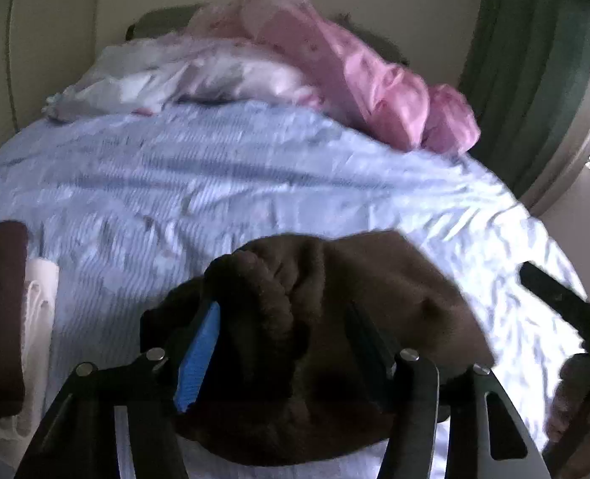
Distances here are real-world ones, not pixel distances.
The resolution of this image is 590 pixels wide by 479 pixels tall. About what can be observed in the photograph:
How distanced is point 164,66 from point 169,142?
1.061 ft

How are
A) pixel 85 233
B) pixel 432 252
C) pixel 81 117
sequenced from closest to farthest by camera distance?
pixel 85 233 < pixel 432 252 < pixel 81 117

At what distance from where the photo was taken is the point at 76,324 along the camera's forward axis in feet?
0.599

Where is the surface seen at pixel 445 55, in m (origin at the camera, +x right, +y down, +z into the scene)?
(1.233, -1.468, 1.431)

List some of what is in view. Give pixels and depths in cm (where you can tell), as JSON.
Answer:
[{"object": "green curtain", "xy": [538, 58]}, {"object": "light blue bed sheet", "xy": [201, 172], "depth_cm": 36.5}]

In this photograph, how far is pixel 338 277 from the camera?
6.53 inches

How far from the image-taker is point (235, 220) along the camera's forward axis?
0.328 m

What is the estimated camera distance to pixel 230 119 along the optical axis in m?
0.451

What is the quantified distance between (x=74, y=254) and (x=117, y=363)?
5.91 inches

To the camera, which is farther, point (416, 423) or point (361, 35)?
point (361, 35)

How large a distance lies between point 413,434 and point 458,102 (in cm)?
92.3

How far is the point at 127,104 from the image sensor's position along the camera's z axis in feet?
1.447

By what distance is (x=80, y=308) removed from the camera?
0.195m

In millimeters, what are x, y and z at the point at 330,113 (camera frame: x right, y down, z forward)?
(91, -311, 589)

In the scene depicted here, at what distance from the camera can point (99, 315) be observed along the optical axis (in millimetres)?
198

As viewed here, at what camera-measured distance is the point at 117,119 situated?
0.424 meters

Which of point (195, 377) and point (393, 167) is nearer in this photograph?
point (195, 377)

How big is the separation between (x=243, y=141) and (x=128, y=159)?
0.632ft
